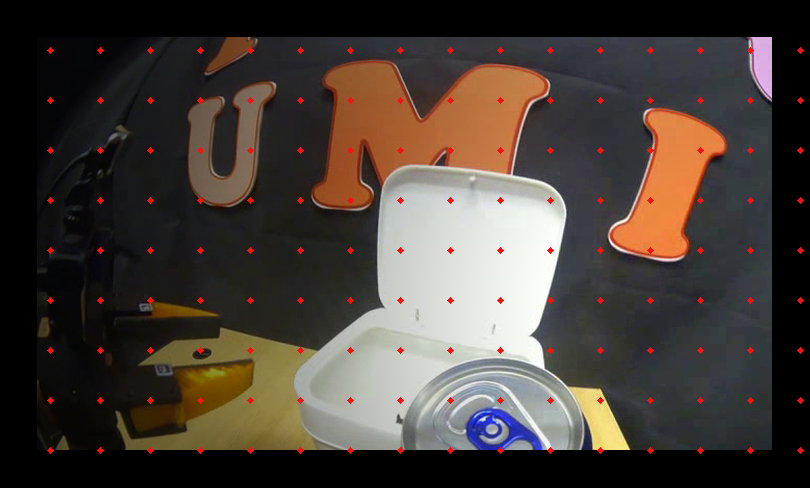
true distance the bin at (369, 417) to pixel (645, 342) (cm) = 61
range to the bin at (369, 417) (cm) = 20
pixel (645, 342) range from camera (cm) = 52
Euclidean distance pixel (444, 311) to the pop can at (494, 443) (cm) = 28
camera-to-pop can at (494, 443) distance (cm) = 8
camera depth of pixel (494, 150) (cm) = 47
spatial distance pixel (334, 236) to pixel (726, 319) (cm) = 78
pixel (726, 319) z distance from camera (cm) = 40
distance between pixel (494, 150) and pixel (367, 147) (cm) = 20
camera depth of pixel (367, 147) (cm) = 52
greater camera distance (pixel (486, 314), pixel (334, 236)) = pixel (334, 236)
